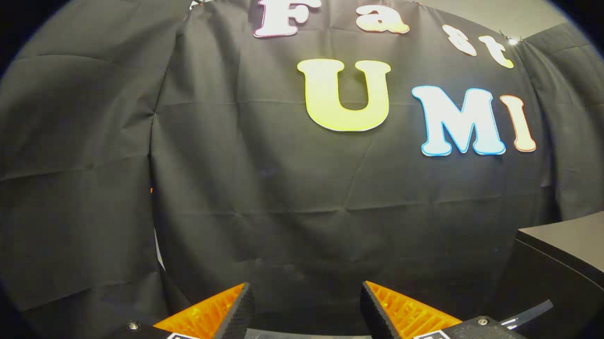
What is the distance between the camera and pixel (428, 222) (cm)?

66.8 centimeters

What depth does the camera see the black cloth wall near (249, 177) at (cm)?

67.8 centimeters

Find the depth of pixel (313, 135). Use cm.

71.1 centimeters

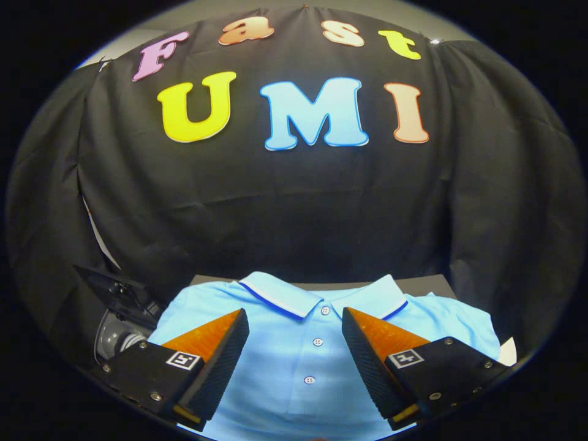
What is the distance between the camera and the dark table near (434, 283) (cm)?

20.6 centimeters

What depth does the camera see the polo shirt near (319, 368) at (cm)?

11.9 centimeters

Find the depth of pixel (272, 288). Use cm.

19.7 centimeters

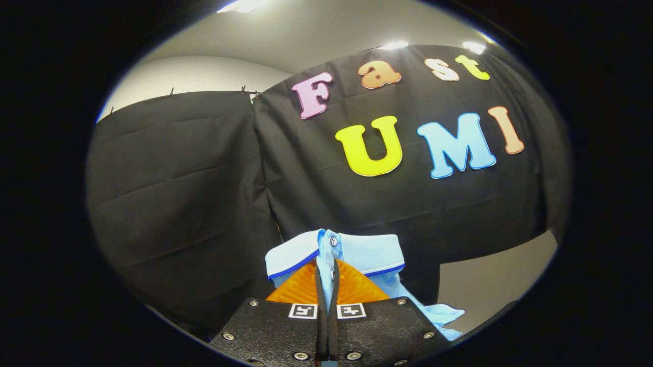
What is the distance between the camera and the black booth wall near (204, 194) (cm)?

62.8 centimeters

What depth does the camera see pixel (371, 112) at (cm)?

75.9 centimeters

Find the depth of pixel (291, 182). Use cm.

89.5 centimeters

